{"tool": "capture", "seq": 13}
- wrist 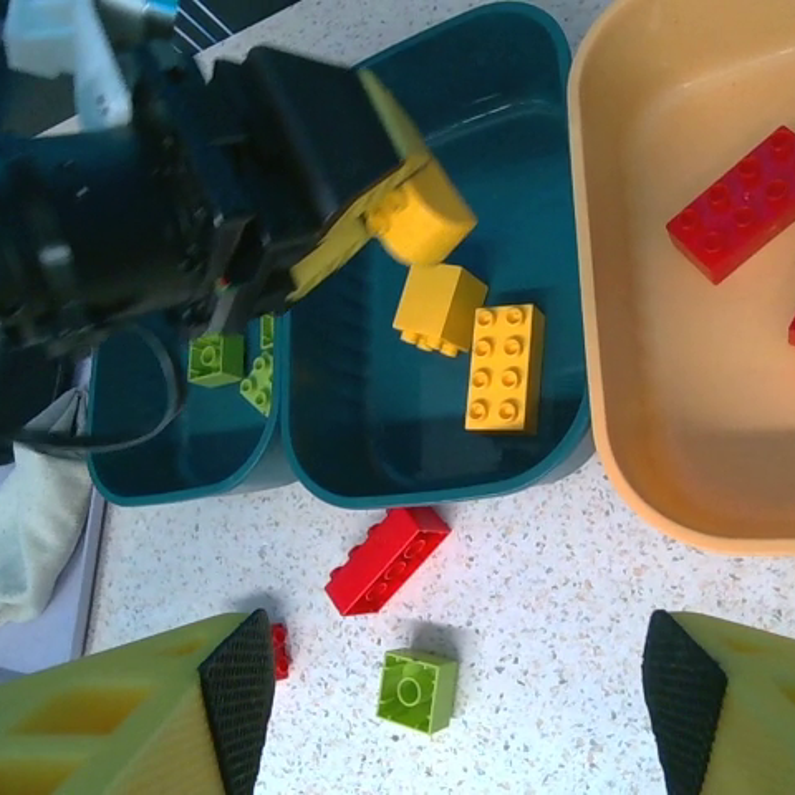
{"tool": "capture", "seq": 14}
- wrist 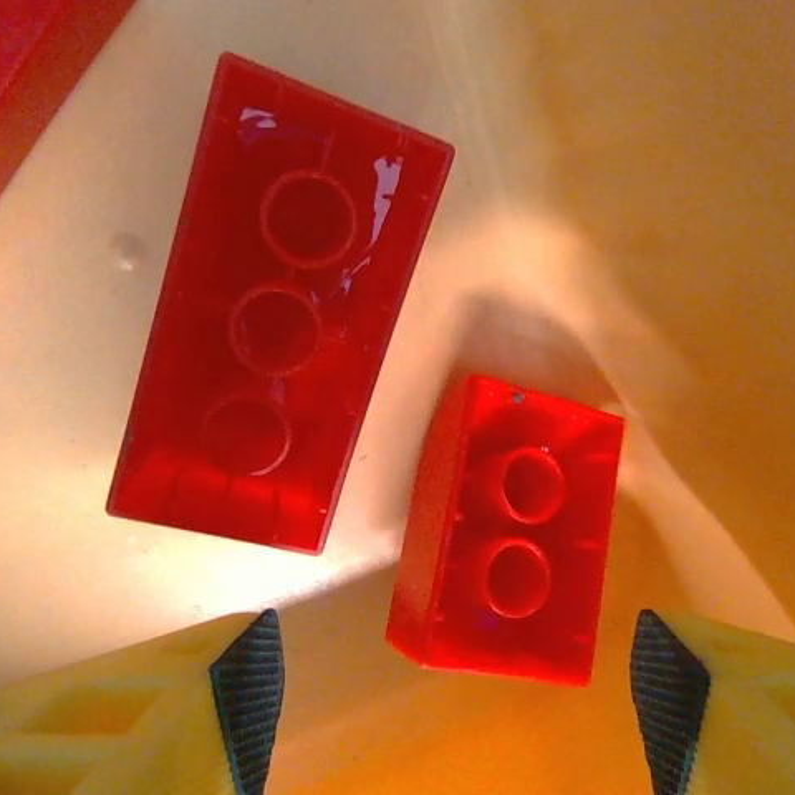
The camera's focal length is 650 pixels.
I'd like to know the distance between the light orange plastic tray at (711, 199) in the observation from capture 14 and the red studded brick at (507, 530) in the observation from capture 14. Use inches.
The distance is about 2.4 inches.

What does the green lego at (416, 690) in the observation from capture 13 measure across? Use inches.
Looks like 1.5 inches.

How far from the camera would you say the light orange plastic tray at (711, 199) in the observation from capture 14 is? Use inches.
Somewhere near 3.2 inches.

